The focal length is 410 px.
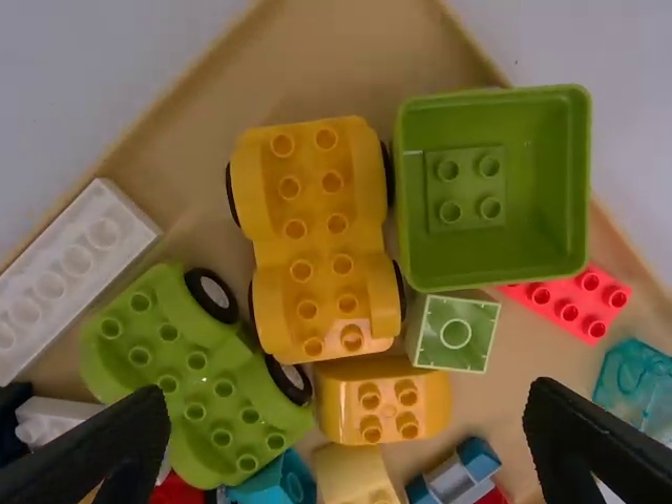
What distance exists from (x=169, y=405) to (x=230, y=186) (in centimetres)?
9.7

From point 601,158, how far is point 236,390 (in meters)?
0.194

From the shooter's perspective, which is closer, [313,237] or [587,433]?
[587,433]

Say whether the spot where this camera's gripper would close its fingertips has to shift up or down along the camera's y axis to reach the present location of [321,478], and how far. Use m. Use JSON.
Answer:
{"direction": "down", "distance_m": 0.072}

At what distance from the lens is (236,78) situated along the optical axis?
6.84 inches

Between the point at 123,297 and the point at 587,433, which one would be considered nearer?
the point at 587,433

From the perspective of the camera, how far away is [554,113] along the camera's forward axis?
14.3 centimetres

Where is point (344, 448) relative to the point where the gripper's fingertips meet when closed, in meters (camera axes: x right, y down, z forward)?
(-0.001, 0.060, 0.104)

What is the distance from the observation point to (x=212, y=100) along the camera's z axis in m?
0.175

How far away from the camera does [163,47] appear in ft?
0.563

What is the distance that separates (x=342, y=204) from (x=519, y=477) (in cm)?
17.5

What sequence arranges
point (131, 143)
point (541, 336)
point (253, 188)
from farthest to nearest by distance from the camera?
point (541, 336) → point (131, 143) → point (253, 188)

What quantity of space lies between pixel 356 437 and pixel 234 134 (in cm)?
14.4

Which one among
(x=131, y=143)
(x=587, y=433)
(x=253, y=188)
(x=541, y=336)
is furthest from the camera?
(x=541, y=336)

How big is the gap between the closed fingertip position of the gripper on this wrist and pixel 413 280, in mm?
60

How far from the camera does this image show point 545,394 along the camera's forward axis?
0.086m

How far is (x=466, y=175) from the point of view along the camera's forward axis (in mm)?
162

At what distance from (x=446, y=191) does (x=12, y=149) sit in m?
0.188

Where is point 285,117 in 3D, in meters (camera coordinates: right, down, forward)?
(-0.026, -0.060, 0.177)

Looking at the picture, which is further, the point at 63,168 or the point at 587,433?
the point at 63,168

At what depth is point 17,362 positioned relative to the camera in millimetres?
179

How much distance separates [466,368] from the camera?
17.8 centimetres

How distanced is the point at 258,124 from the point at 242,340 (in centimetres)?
9.3

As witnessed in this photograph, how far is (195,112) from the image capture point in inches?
6.91

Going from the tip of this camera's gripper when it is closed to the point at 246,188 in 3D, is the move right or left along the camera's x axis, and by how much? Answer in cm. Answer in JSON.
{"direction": "left", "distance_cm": 3.7}

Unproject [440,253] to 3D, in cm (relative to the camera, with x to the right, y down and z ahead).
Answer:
(3.7, -0.1, 15.7)

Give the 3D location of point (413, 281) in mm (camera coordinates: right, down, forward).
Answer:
(24, 9, 143)
